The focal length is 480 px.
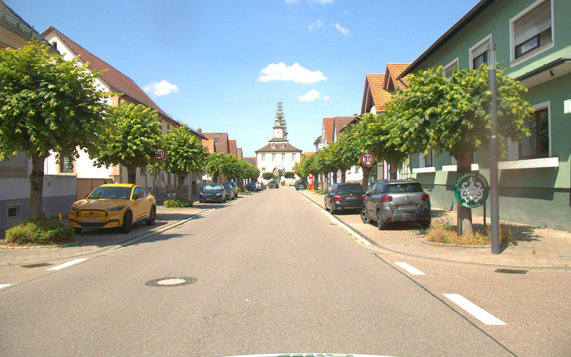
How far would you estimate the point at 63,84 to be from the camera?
12.5m

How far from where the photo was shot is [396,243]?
12.9m

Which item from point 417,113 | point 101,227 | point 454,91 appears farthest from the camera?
point 101,227

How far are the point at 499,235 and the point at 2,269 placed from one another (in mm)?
11200

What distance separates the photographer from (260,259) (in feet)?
31.7

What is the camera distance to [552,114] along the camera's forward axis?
1392 cm

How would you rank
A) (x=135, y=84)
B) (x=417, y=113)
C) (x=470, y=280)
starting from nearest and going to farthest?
(x=470, y=280) < (x=417, y=113) < (x=135, y=84)

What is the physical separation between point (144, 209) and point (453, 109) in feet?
38.7

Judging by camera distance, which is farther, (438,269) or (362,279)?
(438,269)

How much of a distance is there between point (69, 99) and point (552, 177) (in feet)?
44.8

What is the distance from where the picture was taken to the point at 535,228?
1446cm

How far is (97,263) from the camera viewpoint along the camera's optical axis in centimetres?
992

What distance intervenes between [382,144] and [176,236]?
8.57m

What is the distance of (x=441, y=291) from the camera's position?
681cm

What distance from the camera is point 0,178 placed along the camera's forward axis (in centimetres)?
1719

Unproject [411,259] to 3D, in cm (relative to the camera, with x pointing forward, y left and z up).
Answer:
(1016, -256, -169)

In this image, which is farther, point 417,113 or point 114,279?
point 417,113

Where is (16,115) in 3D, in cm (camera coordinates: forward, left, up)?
(1108, 630, 133)

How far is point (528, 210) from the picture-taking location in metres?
15.5

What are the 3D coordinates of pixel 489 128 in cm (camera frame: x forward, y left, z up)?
(1080, -448, 101)

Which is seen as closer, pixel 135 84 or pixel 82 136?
pixel 82 136

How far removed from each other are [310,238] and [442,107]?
512 centimetres

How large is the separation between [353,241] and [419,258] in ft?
10.7
